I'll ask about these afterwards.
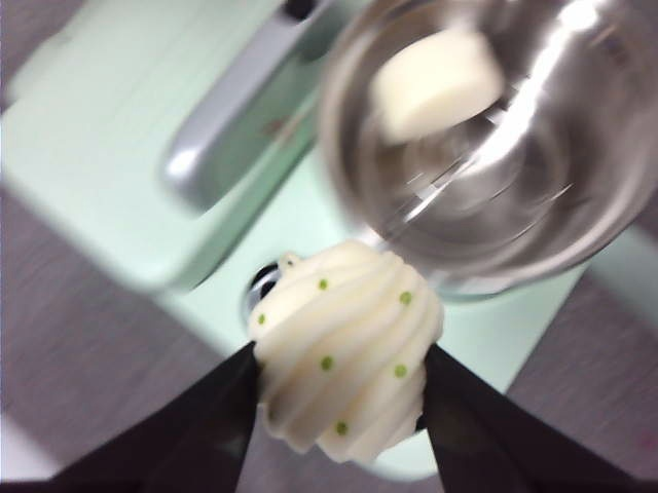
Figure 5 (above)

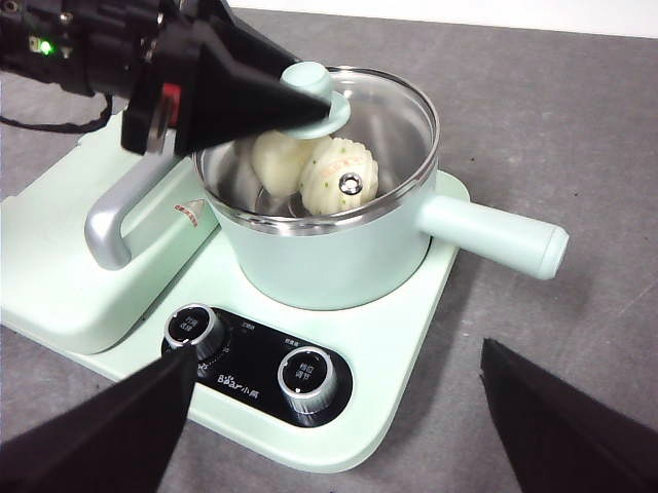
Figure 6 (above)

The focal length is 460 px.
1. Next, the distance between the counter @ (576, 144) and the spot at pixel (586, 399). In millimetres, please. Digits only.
464
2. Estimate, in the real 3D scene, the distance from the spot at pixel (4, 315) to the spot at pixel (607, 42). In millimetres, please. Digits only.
723
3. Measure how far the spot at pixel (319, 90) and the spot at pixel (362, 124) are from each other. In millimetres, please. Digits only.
87
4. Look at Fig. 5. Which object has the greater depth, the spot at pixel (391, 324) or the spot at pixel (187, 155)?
spot at pixel (187, 155)
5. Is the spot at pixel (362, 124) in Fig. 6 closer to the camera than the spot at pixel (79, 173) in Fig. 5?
No
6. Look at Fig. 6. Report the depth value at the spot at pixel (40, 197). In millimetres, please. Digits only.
382
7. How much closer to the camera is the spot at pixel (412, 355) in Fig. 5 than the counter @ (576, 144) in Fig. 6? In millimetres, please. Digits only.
374
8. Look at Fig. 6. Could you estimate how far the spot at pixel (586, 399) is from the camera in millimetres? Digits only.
89
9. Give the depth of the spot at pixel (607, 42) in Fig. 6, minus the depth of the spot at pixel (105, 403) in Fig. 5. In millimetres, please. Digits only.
269
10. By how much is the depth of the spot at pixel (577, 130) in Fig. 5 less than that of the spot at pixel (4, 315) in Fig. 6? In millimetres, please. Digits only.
88
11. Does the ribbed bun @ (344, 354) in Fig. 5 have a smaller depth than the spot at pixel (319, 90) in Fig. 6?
Yes
